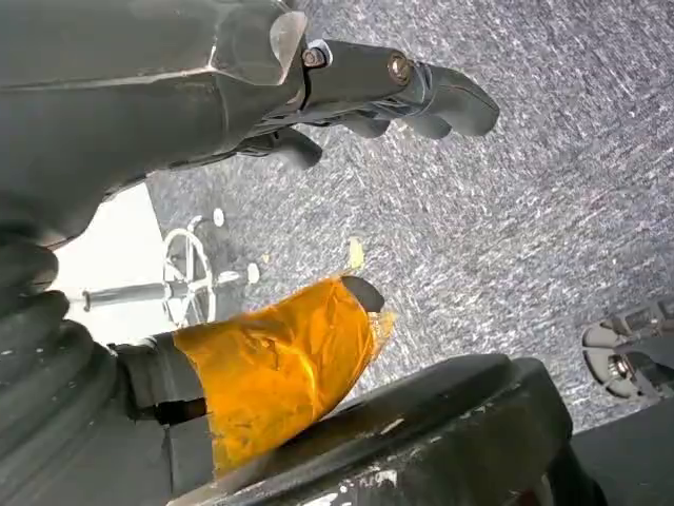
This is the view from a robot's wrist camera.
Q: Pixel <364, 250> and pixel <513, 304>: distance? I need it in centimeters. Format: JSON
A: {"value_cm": 28.6}
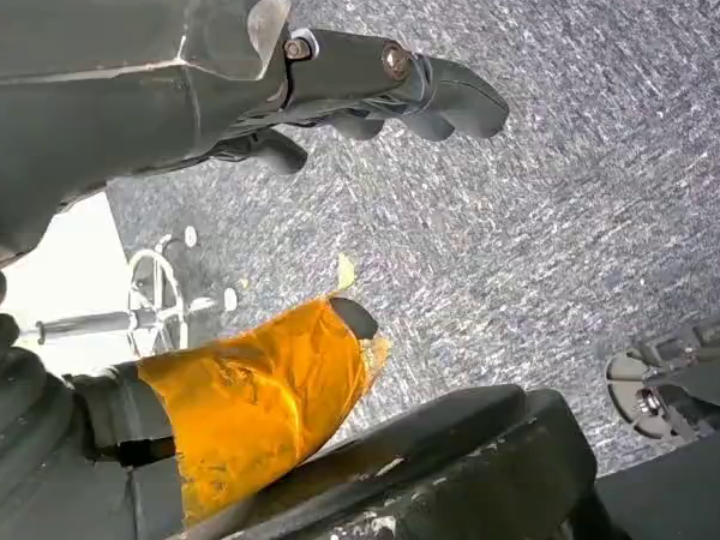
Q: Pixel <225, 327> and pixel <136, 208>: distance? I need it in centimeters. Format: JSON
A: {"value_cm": 44.5}
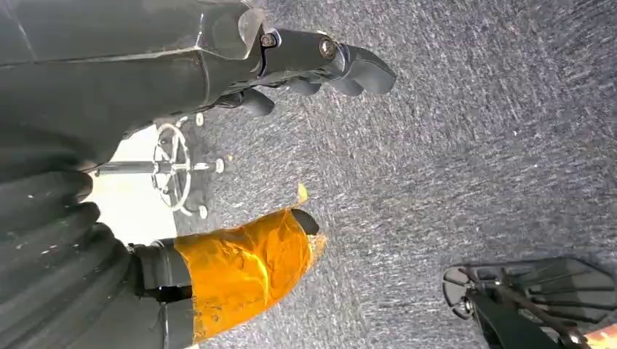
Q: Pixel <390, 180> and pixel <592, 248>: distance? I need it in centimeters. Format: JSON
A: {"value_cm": 33.3}
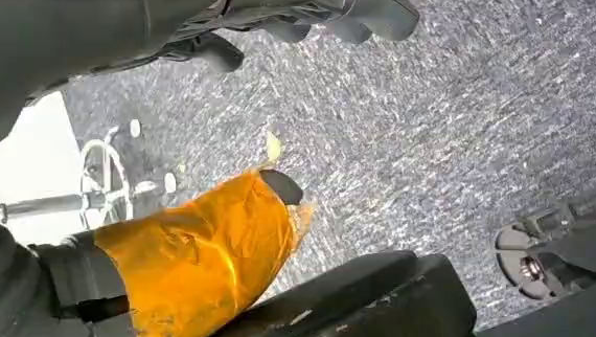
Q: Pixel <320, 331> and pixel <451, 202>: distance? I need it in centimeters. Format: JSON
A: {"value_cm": 59.1}
